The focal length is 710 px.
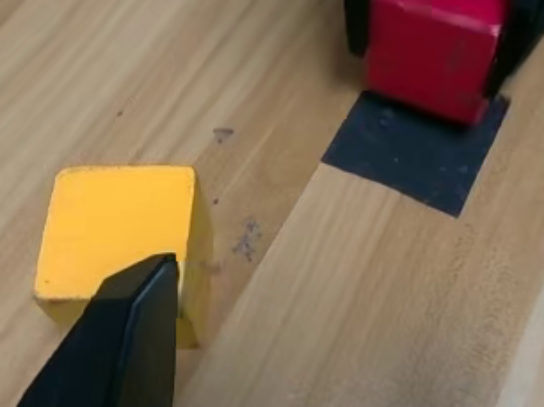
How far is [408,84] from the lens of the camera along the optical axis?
0.769ft

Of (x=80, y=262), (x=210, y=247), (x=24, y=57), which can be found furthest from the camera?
(x=24, y=57)

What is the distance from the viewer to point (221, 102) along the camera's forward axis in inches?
9.96

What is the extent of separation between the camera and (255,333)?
0.209 metres

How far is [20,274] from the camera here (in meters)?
0.220

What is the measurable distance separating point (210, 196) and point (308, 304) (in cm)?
5.0

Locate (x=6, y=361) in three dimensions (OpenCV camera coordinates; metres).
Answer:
(-0.078, 0.046, 0.205)

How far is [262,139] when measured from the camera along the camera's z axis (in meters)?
0.245

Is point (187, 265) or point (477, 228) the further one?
point (477, 228)

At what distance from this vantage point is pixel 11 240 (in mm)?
226

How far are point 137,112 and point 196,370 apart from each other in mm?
97

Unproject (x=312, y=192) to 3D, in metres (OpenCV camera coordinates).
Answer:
(0.013, -0.003, 0.233)

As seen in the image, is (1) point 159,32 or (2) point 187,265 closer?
(2) point 187,265

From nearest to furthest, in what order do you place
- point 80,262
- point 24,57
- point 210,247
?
1. point 80,262
2. point 210,247
3. point 24,57

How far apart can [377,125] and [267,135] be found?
0.038 m

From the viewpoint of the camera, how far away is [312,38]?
26.8cm

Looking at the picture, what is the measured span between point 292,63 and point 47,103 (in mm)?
90

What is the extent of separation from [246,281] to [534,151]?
0.108 metres

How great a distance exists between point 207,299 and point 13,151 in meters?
0.089

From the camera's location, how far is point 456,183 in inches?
9.16

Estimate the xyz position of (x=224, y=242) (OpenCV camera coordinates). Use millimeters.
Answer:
(-15, 13, 225)

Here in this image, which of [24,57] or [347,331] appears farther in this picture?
[24,57]

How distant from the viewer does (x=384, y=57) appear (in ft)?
0.759
